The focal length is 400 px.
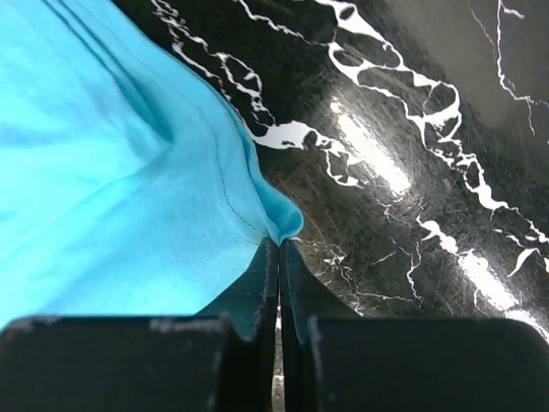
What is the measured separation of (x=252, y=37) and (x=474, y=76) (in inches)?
4.27

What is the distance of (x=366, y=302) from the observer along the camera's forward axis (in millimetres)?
251

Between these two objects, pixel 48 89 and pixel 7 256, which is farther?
pixel 7 256

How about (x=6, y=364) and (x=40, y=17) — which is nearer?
(x=6, y=364)

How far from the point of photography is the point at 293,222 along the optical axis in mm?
201

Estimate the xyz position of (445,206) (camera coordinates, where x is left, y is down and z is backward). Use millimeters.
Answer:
(-96, 0, -219)

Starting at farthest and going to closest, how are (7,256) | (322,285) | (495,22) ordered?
(7,256)
(495,22)
(322,285)

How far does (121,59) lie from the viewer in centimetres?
18.8

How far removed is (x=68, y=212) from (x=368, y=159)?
167 mm

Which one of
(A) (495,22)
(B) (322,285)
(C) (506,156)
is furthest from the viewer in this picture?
(C) (506,156)

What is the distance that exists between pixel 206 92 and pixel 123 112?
0.042 meters

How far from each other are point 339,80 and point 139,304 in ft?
0.543

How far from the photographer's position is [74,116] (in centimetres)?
19.6

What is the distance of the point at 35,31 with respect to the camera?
0.186m

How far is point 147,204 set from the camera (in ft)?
0.698

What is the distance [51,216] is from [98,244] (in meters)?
0.030

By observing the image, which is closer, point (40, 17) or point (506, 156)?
point (40, 17)

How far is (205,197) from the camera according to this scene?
207 millimetres

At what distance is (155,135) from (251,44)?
6.4cm

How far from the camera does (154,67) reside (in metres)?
0.187

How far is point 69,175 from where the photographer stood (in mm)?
209

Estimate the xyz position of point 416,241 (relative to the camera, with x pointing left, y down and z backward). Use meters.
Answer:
(-0.083, 0.020, -0.230)

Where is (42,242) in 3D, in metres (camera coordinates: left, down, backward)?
(0.133, 0.020, -0.229)
